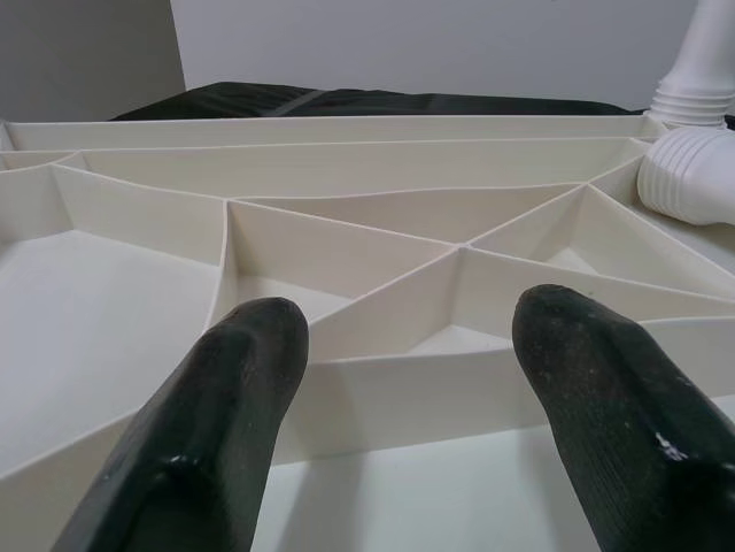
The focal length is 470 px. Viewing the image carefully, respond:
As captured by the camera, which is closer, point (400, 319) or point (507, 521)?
point (507, 521)

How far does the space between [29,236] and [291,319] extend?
0.185 metres

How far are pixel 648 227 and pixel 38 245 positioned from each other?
0.262 metres

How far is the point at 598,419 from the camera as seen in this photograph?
0.226ft

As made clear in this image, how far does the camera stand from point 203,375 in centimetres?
6.5

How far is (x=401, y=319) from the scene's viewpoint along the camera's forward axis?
156mm

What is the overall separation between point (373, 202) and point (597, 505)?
15.0 centimetres

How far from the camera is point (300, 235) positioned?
17.8 cm

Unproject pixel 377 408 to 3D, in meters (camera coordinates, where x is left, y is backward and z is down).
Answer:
(-0.002, -0.125, 0.035)

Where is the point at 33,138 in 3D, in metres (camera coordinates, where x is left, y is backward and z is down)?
(0.174, -0.240, -0.072)

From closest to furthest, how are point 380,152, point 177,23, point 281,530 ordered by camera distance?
1. point 281,530
2. point 380,152
3. point 177,23

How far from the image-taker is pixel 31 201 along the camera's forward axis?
210mm

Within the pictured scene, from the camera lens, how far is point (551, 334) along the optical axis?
8.6 cm

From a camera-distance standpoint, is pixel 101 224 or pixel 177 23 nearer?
pixel 101 224

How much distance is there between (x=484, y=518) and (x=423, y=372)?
38 millimetres

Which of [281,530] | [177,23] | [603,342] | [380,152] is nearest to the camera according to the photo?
[603,342]

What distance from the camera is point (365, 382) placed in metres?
0.121

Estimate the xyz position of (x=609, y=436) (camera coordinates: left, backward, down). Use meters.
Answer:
(-0.034, -0.066, 0.023)

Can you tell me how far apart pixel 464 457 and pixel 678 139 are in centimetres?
21.4

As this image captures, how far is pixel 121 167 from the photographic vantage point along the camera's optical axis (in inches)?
8.89

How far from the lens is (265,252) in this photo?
188 millimetres

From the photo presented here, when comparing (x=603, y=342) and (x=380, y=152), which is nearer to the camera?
(x=603, y=342)
